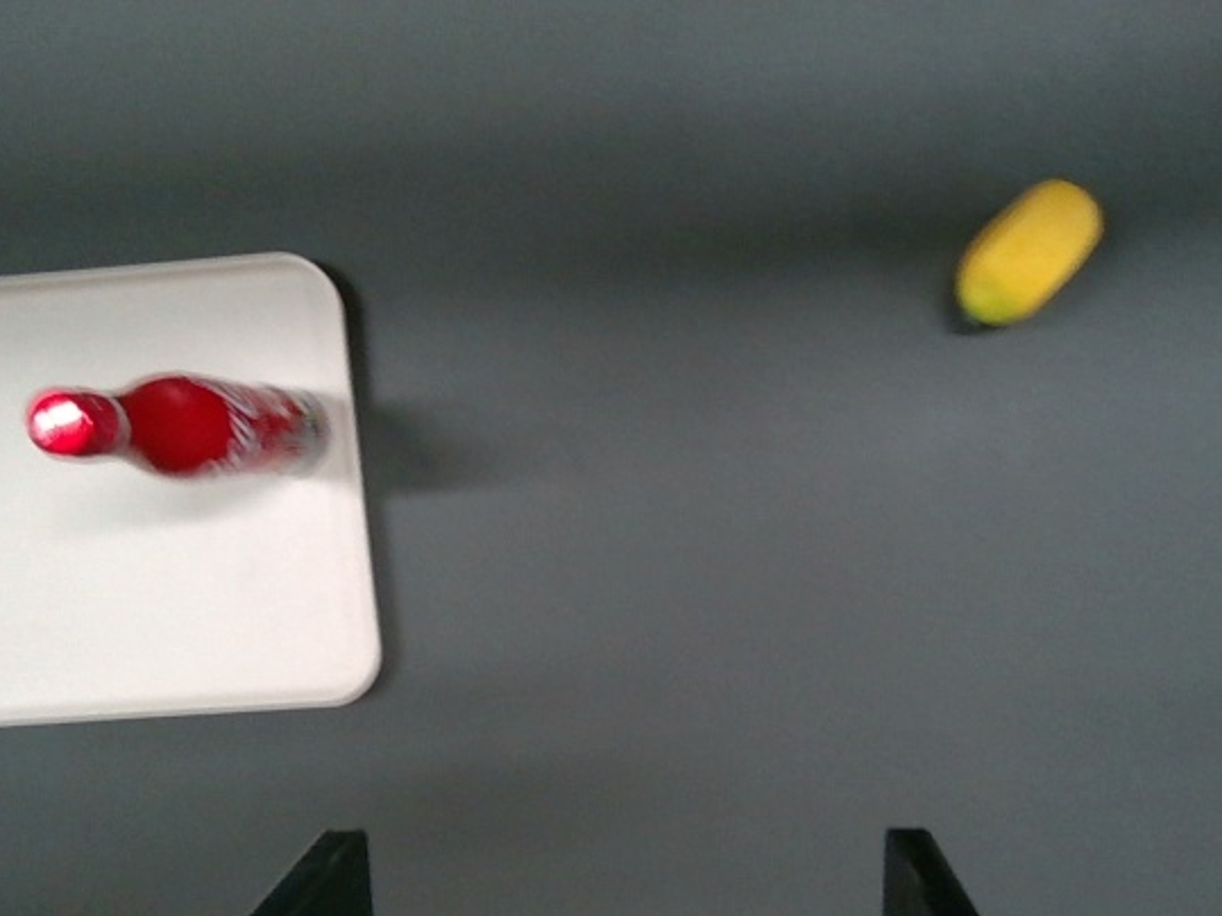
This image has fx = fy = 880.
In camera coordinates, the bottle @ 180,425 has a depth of 38.8 centimetres.
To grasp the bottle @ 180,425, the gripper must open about 4.6 centimetres.
